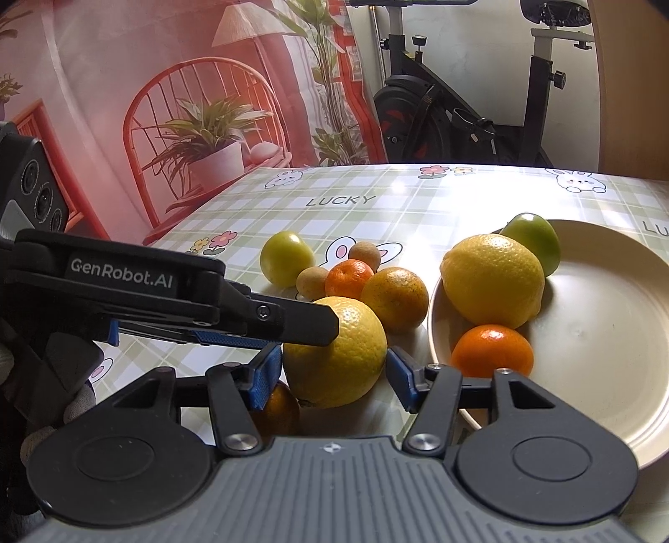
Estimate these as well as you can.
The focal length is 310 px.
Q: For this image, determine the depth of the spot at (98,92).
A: 0.451 m
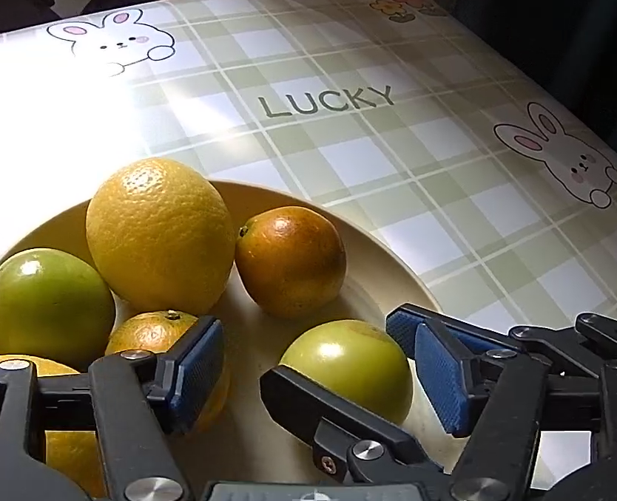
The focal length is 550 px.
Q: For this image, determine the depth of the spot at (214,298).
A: 0.207 m
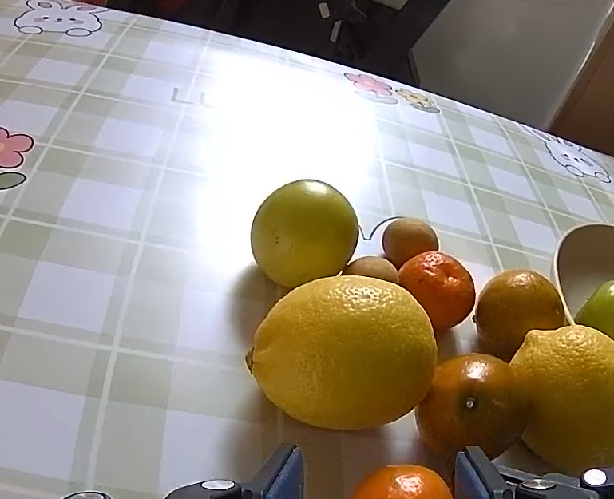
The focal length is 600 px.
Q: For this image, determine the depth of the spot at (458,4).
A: 1.291 m
